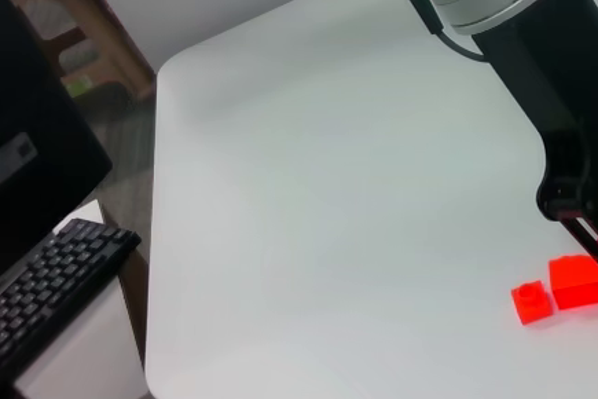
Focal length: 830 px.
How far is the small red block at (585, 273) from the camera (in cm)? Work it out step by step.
True size ≈ 2.3 cm
Opposite edges: (582, 256), (591, 304)
Size in pixels = √((591 − 582)² + (304 − 256)²) = 49 px
Depth = focal length × true size / size in pixels = 830 × 2.3 / 49 = 39.0 cm
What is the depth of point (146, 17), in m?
0.773
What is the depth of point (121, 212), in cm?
201.8
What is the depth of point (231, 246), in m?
0.529
